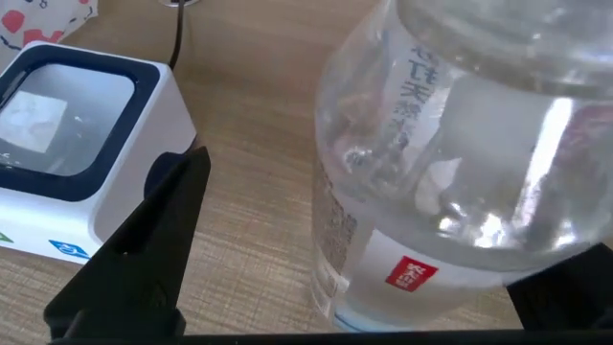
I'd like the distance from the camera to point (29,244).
approx. 6 inches
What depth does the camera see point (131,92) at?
approx. 7 inches
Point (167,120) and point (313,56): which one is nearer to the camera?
point (167,120)
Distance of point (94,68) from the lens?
approx. 7 inches
